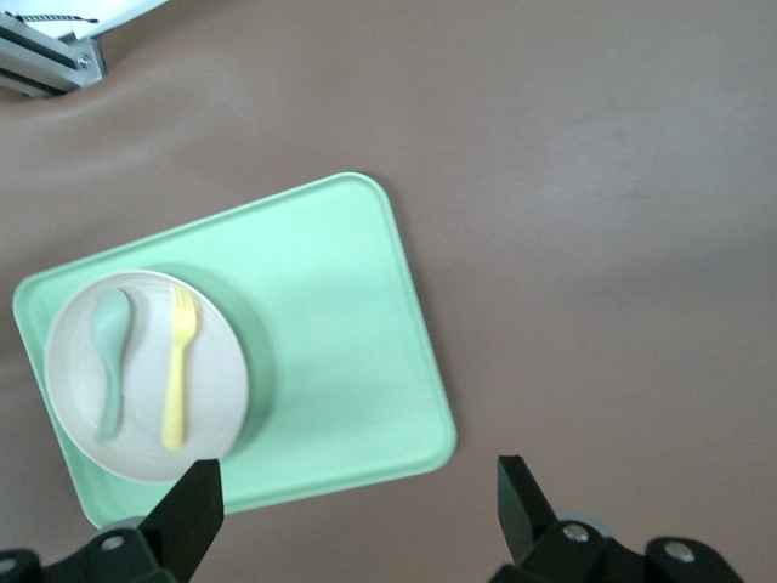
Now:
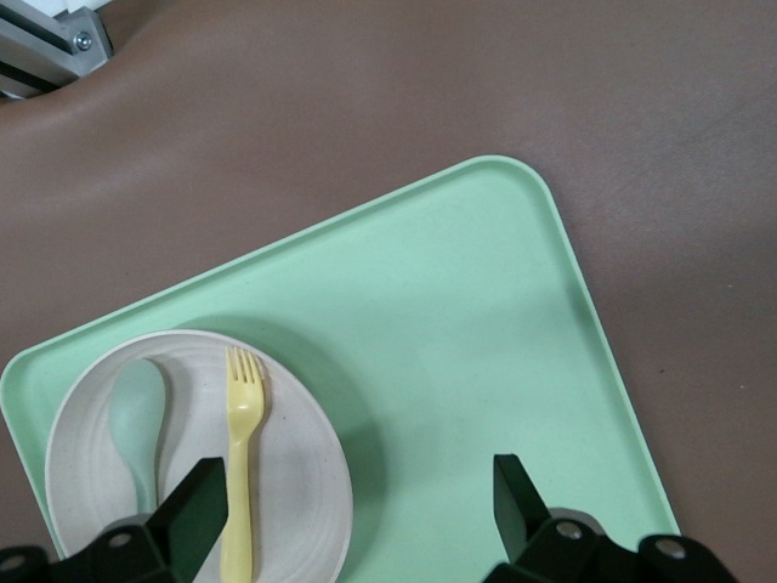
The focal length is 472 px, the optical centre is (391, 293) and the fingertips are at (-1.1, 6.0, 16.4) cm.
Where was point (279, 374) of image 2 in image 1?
[208, 307]
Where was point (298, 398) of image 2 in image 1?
[219, 324]
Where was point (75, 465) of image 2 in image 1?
[66, 359]
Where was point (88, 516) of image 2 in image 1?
[72, 394]
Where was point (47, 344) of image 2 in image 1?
[51, 273]
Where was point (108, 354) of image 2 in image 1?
[93, 282]
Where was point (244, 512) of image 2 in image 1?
[179, 397]
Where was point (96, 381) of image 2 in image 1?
[83, 302]
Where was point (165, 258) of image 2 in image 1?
[136, 220]
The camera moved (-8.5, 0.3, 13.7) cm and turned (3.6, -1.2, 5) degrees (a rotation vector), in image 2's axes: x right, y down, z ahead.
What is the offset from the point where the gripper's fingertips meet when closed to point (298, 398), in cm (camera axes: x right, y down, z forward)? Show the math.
Same point in image 1: (219, 324)
Lens distortion: small
With the camera's turn undone = (219, 324) rotated by (-3.6, 1.2, -5) degrees = (234, 368)
Disparity in x = 234 - 298 = -64 px
Pixels from centre = 234 - 391 = -157 px
Depth = (focal length * move right - pixels from centre * move ahead) / disparity = (472 * (-8.5) - (-157) * 13.7) / (-64) = (-4012 - (-2150.9)) / (-64) = -1861.1 / (-64) = 29.1 cm
Right of the camera = (x - centre x) * depth / focal length = (298 - 391) * 29.1 / 472 = -5.7 cm
Down from the camera = (y - centre y) * depth / focal length = (398 - 293) * 29.1 / 472 = 6.5 cm
Offset = (right, down, depth) - fingertips = (-5.7, 6.5, 29.1) - (-1.1, 6.0, 16.4) = (-4.6, 0.5, 12.7) cm
Is that point where the fingertips would close? no
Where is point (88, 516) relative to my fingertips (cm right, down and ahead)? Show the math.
Same point in image 1: (72, 394)
Lens distortion: small
With the camera's turn undone = (72, 394) rotated by (-3.6, 1.2, -5) degrees = (92, 451)
Disparity in y = 451 - 516 = -65 px
Pixels from centre = 451 - 293 = 158 px
Depth = (focal length * move down - pixels from centre * move ahead) / disparity = (472 * 0.3 - 158 * 13.7) / (-65) = (141.6 - 2164.6) / (-65) = -2023 / (-65) = 31.1 cm
Right of the camera ~ -20.3 cm
Down from the camera ~ 14.9 cm
Offset = (right, down, depth) - fingertips = (-20.3, 14.9, 31.1) - (-1.1, 6.0, 16.4) = (-19.2, 8.9, 14.7) cm
Is that point where the fingertips would close? no
